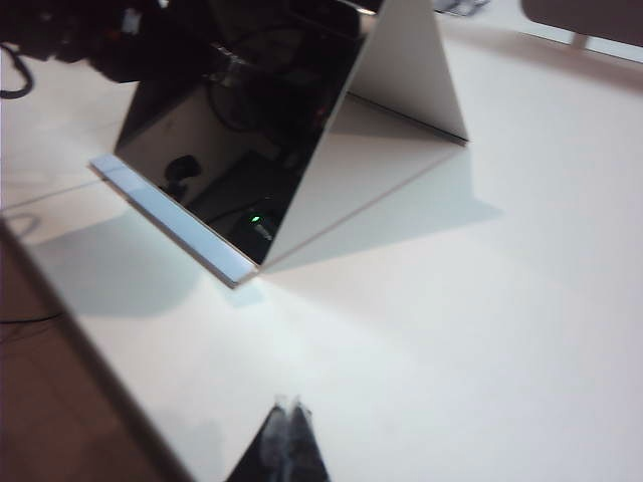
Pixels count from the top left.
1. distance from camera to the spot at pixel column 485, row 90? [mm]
513 mm.
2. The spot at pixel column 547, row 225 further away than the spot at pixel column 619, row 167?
No.
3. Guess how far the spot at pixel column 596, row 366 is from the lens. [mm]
Estimated at 242 mm.
